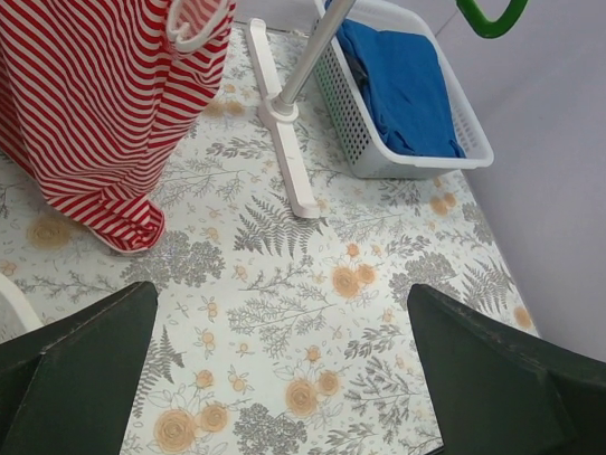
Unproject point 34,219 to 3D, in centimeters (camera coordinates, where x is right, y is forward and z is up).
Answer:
(-27.7, 43.8, 0.8)

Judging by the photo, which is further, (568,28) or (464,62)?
(464,62)

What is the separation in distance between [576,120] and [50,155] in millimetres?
784

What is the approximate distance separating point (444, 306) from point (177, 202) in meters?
0.456

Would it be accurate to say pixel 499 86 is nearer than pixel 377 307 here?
No

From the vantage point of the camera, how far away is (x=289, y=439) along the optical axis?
0.465 meters

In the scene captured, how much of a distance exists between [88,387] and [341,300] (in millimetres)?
503

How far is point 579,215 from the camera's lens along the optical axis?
75.1cm

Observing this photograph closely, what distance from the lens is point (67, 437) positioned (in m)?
0.087

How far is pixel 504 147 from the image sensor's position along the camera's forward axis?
85.6 cm

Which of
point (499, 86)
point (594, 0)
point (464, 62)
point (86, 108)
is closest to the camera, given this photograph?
point (86, 108)

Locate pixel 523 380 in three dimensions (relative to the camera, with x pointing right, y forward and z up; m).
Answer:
(0.040, 0.080, -0.028)

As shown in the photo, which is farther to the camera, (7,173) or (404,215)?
(404,215)

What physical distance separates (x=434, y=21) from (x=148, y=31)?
2.707 ft

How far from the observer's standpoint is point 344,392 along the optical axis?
526mm

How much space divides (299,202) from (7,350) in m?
0.523

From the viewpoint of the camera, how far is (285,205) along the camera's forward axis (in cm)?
61.4

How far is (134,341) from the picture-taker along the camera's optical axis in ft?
0.416

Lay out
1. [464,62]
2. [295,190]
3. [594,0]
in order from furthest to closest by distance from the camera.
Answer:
[464,62]
[594,0]
[295,190]

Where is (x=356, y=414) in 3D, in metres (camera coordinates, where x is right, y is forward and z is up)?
(0.063, 0.519, -0.223)

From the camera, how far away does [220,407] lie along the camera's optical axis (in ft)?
1.463

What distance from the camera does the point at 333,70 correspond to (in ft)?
2.296

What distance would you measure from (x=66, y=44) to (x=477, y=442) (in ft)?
1.003
